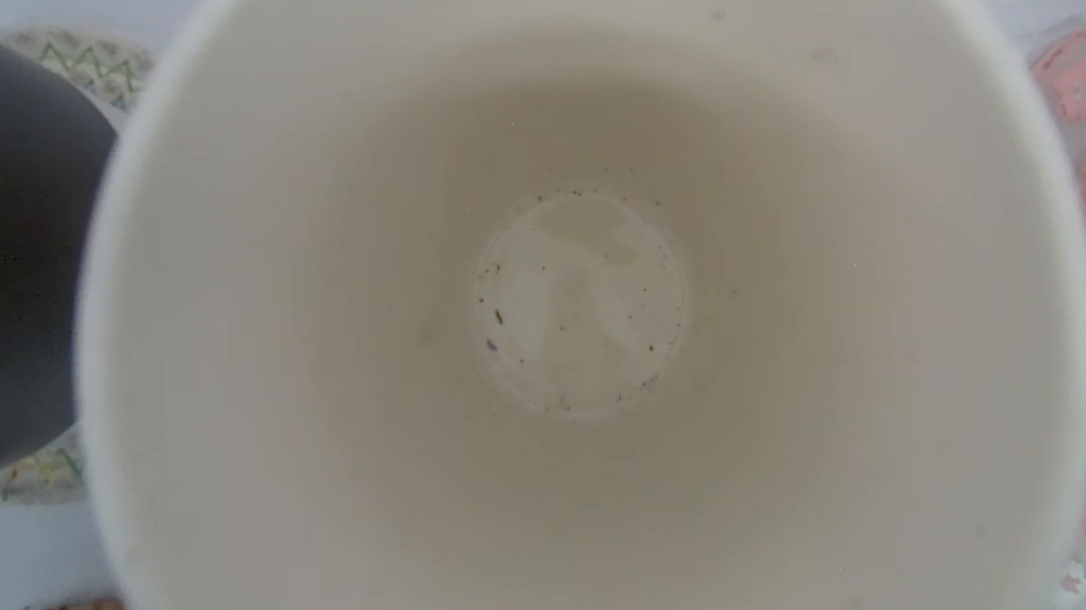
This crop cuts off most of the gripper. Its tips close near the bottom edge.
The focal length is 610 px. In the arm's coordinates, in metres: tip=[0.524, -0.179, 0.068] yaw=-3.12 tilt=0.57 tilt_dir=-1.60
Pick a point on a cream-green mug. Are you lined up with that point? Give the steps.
Cream-green mug: pixel (584, 302)
Spot straight below the gripper: (583, 475)
Offset right in the image ~ 0.000 m
Offset up in the image ~ 0.039 m
Image right, in the arm's axes = (cos(yaw), sin(yaw)) = (cos(-3.12), sin(-3.12)) = (-1.000, -0.022)
Image up, in the arm's axes = (-sin(yaw), cos(yaw)) = (0.022, -1.000)
Move = offset right * image right + offset up * image up = 0.000 * (-1.000, -0.022) + 0.039 * (0.022, -1.000) = (0.001, -0.039) m
Goal = tip + move = (0.524, -0.179) + (0.001, -0.039) = (0.525, -0.218) m
Distance to move = sqrt(0.001**2 + (-0.039)**2) = 0.039 m
Lined up (within 0.02 m)? 0.039 >= 0.02, so no
